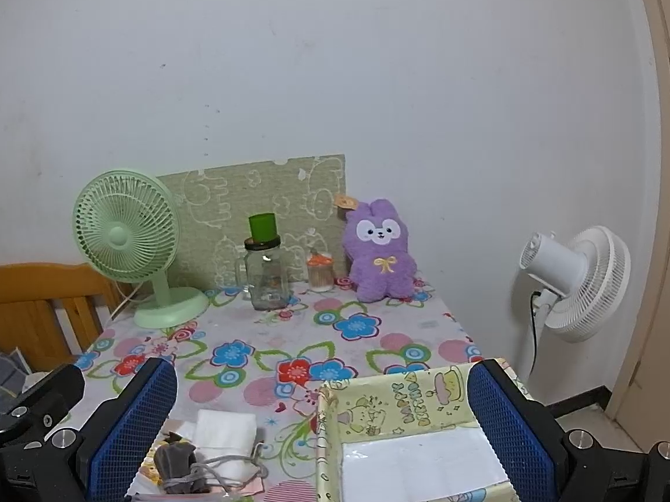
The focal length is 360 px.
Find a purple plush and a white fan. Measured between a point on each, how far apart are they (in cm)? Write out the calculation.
Purple plush: at (383, 269), depth ≈ 69.4 cm
White fan: at (584, 275), depth ≈ 65.5 cm
Gap across the image ≈ 47.6 cm
Depth gap = 69.4 - 65.5 = 3.9 cm
Distance = √(gap across the image² + depth gap²) = √(47.6² + 3.9²) = 47.8 cm
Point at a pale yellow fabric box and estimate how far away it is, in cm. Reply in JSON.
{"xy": [383, 406], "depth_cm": 33.6}
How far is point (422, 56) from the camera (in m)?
0.691
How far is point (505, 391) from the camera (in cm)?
8.9
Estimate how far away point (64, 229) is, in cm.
77.0
